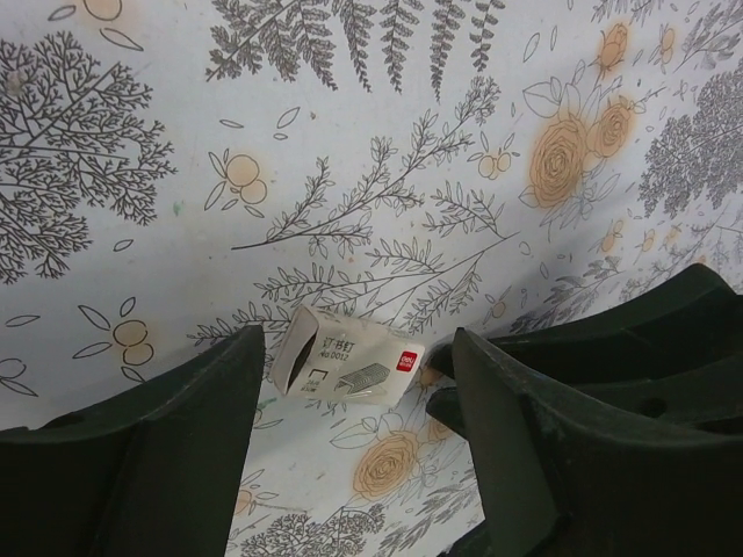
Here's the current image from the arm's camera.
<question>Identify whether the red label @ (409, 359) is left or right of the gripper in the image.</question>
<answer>For the red label @ (409, 359), it's right.</answer>
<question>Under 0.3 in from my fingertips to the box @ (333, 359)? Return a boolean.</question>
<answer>False</answer>
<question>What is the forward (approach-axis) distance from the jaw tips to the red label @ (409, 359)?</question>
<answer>Around 0.012 m to go.</answer>
